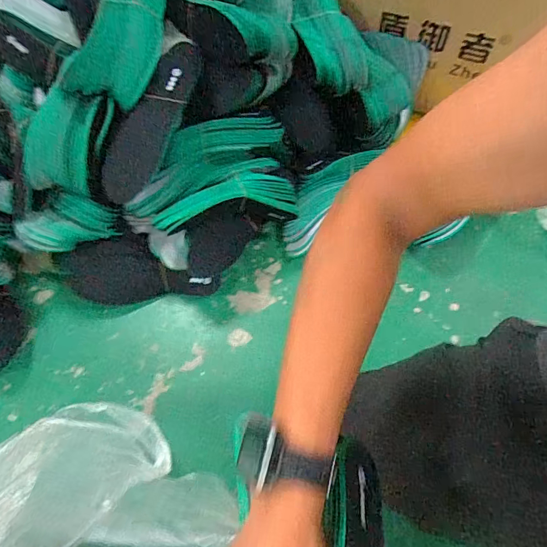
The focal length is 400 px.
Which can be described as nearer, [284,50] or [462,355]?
[462,355]

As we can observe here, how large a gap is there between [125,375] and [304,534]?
1.771ft

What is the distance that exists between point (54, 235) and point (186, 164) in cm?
26.4

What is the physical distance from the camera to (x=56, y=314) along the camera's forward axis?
771 mm

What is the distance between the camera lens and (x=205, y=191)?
70.5 centimetres

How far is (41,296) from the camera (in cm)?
78.0

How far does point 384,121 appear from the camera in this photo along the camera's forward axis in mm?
881

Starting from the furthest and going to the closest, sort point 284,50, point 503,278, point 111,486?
point 503,278 > point 284,50 > point 111,486

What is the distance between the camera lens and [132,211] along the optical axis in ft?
2.459

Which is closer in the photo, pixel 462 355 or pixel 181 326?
pixel 462 355

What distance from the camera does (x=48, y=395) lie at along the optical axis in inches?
27.02

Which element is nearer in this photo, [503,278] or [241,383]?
[241,383]

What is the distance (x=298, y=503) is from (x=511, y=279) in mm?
734

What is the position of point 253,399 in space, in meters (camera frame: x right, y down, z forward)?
(-0.035, 0.215, 0.687)

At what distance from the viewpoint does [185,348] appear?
0.738 meters

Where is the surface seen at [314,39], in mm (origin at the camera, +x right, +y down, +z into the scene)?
(76, -430, 741)

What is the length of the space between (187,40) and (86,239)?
0.397 meters

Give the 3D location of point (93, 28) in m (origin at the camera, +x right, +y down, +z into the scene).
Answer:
(-0.310, -0.424, 0.695)

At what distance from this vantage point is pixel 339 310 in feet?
0.988

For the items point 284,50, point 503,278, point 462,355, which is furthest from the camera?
point 503,278

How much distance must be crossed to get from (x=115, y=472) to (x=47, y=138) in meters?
0.530

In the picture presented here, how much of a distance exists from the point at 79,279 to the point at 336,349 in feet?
2.182

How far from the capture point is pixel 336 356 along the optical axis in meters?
0.293
